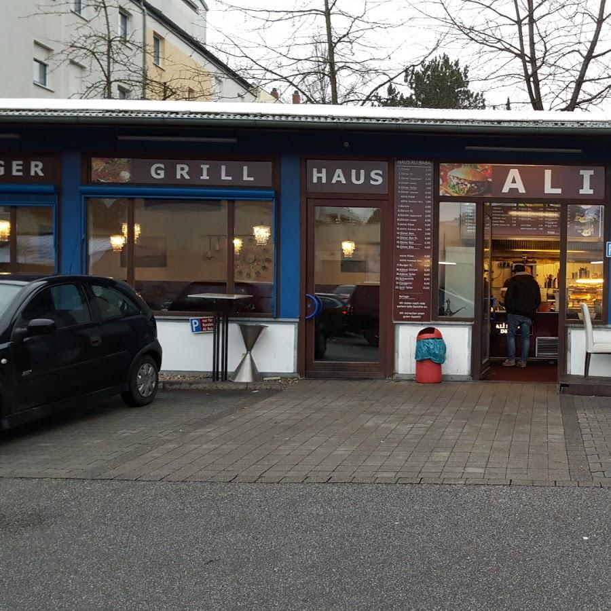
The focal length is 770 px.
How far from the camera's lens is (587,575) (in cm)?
399

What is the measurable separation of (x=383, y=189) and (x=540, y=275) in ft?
16.7

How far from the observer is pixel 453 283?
1087cm

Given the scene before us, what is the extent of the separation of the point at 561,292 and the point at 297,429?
4.94 m

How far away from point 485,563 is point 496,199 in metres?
7.34

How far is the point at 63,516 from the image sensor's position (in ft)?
16.5

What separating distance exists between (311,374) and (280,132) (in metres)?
3.42

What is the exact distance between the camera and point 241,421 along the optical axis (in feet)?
26.4

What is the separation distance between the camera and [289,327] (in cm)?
1088

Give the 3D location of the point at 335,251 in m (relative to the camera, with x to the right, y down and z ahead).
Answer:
(0.43, -0.77, 10.98)

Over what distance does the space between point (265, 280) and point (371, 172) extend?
7.03 ft

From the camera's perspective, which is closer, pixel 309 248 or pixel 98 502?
pixel 98 502

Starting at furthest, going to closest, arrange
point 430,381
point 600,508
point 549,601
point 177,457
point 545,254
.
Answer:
point 545,254
point 430,381
point 177,457
point 600,508
point 549,601

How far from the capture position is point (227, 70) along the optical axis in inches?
750

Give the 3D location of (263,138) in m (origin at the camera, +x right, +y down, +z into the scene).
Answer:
(-0.59, -2.35, 10.85)

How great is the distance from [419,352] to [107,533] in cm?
651

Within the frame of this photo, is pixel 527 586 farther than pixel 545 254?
No

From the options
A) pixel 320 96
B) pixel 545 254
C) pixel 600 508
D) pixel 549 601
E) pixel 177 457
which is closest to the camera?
pixel 549 601

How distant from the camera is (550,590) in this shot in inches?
150

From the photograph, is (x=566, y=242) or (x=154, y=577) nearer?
(x=154, y=577)

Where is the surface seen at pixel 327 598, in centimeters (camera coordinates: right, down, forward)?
(11, 142, 372)

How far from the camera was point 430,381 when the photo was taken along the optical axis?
10.6m

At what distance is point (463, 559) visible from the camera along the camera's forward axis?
13.9 feet
